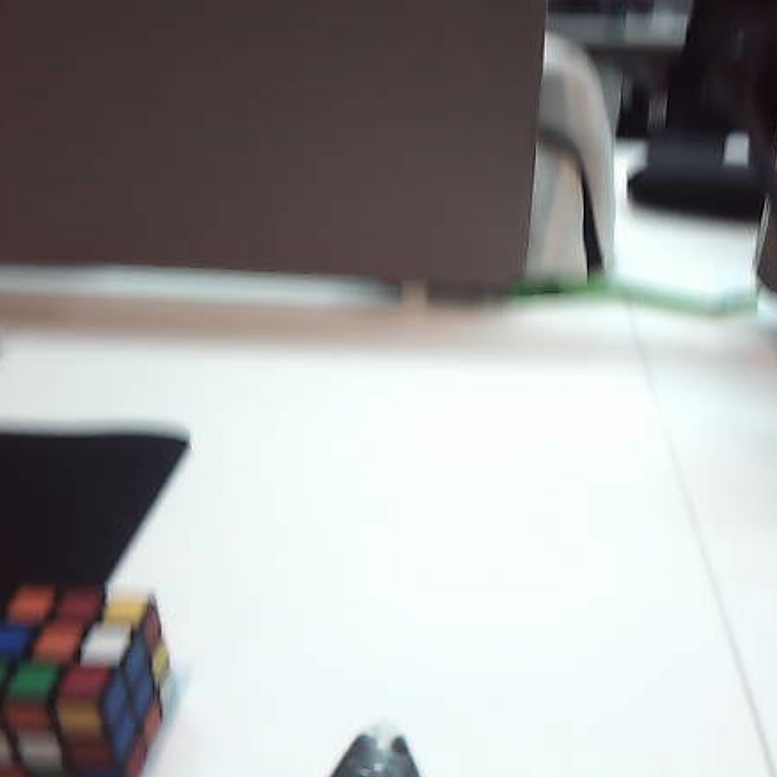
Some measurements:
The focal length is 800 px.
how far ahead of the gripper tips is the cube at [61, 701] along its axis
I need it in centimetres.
13 cm
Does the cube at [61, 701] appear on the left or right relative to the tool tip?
left
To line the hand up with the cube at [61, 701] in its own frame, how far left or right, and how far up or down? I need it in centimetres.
left 14 cm / down 16 cm
